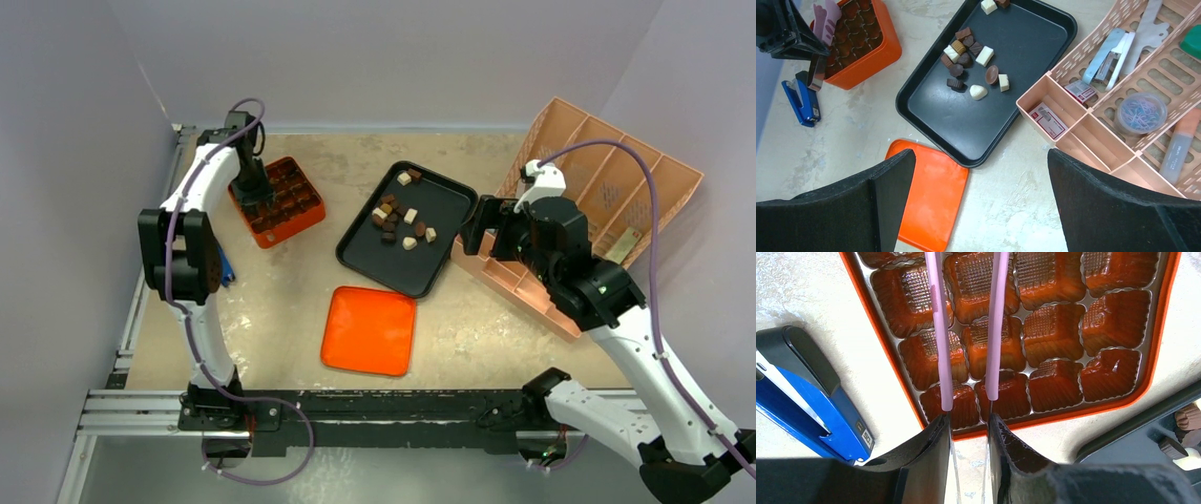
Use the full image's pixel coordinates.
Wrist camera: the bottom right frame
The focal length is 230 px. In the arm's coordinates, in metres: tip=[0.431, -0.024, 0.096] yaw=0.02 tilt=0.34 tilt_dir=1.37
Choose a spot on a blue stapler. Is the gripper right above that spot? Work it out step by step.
Blue stapler: at (804, 394)
Going straight down, the gripper lands at: (967, 366)
Error right in the image: about -0.141 m
Error up in the image: about -0.010 m
Image right, in the arm's axes = (cos(yaw), sin(yaw)) = (cos(0.02), sin(0.02)) = (1.000, 0.020)
Image up, in the arm's axes = (-sin(yaw), cos(yaw)) = (-0.020, 1.000)
Move = error right * image right + error up * image up = -0.141 * (1.000, 0.020) + (-0.010) * (-0.020, 1.000) = (-0.141, -0.013) m
Goal = tip + move = (0.431, -0.024) + (-0.141, -0.013) = (0.290, -0.037) m
Distance to move = sqrt((-0.141)^2 + (-0.013)^2) = 0.142 m
Lined up (within 0.02 m)? 0.142 >= 0.02, so no
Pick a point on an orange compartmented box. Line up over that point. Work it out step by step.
Orange compartmented box: at (1050, 330)
Going straight down, the gripper lands at: (967, 366)
Error right in the image: about 0.074 m
Error up in the image: about 0.037 m
Image right, in the arm's axes = (cos(yaw), sin(yaw)) = (cos(0.02), sin(0.02)) = (1.000, 0.020)
Image up, in the arm's axes = (-sin(yaw), cos(yaw)) = (-0.020, 1.000)
Move = error right * image right + error up * image up = 0.074 * (1.000, 0.020) + 0.037 * (-0.020, 1.000) = (0.073, 0.038) m
Goal = tip + move = (0.431, -0.024) + (0.073, 0.038) = (0.504, 0.014) m
Distance to move = sqrt(0.073^2 + 0.038^2) = 0.082 m
Lined up before the move (within 0.02 m)? 0.082 >= 0.02, so no
